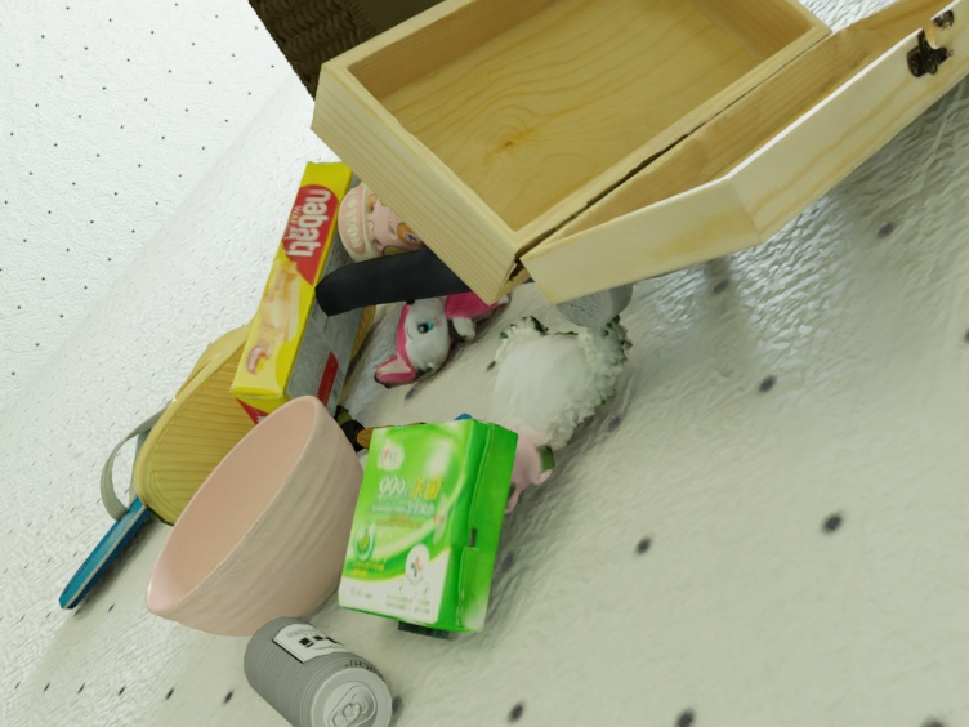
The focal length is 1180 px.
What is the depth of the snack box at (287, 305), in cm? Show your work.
Edges: (347, 167), (257, 422)
True size across the line of sight ≈ 19.5 cm
Size in the image = √((347 - 257)² + (422 - 167)²) = 270 px
Distance = focal length · true size / size in the image = 1180 · 19.5 / 270 = 85.2 cm
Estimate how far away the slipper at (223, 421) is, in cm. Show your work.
Edges: (150, 511), (372, 310)
True size across the line of sight ≈ 23.0 cm
Size in the image = √((372 - 150)² + (511 - 310)²) = 299 px
Distance = focal length · true size / size in the image = 1180 · 23.0 / 299 = 90.8 cm
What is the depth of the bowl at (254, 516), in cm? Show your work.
Edges: (315, 398), (159, 616)
True size across the line of sight ≈ 15.7 cm
Size in the image = √((315 - 159)² + (616 - 398)²) = 268 px
Distance = focal length · true size / size in the image = 1180 · 15.7 / 268 = 69.1 cm
